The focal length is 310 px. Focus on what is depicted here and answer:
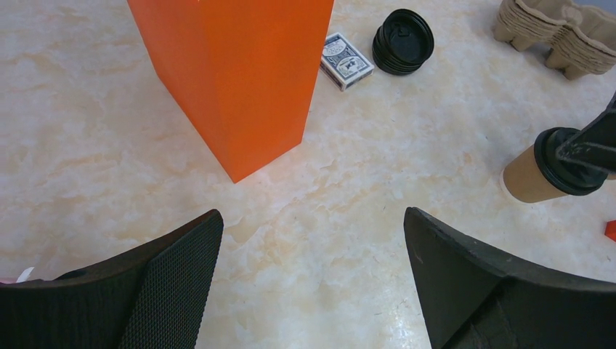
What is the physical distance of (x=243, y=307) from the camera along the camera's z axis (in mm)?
355

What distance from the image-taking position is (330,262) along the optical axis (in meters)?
0.388

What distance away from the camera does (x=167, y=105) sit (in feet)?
1.444

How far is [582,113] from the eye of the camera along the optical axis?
1.811 feet

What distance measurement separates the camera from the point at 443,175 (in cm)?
46.1

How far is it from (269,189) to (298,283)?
123 millimetres

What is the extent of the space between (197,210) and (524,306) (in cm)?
37.6

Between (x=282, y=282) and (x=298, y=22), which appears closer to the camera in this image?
(x=298, y=22)

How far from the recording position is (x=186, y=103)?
37.5 cm

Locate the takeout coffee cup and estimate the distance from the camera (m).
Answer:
(529, 177), 0.414 m

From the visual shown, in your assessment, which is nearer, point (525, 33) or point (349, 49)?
point (349, 49)

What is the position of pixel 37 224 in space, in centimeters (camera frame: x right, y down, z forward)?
(-31.7, 5.7, 35.6)

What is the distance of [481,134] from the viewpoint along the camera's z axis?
0.501m

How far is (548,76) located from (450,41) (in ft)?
0.635

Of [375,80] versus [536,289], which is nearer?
[536,289]

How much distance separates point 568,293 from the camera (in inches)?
2.10

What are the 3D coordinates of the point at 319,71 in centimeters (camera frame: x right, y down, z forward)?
(1.1, -16.5, 50.3)

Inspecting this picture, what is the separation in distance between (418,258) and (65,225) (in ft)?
1.328
